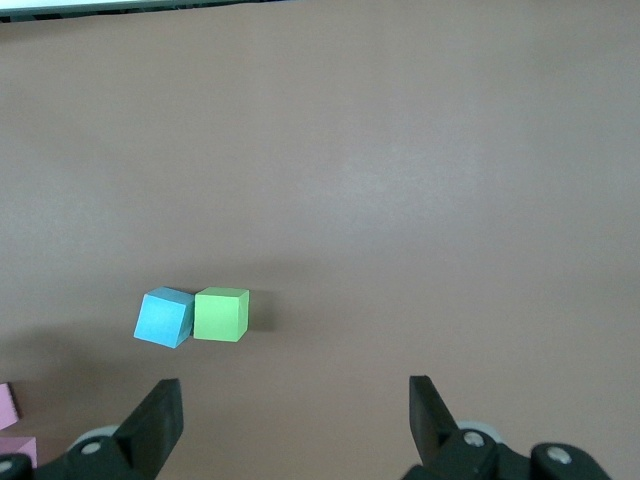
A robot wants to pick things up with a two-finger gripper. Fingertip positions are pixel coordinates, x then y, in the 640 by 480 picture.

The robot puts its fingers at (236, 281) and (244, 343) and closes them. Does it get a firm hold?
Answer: Yes

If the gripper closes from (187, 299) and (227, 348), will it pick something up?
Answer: No

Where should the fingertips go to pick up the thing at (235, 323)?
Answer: [[205, 284], [245, 334]]

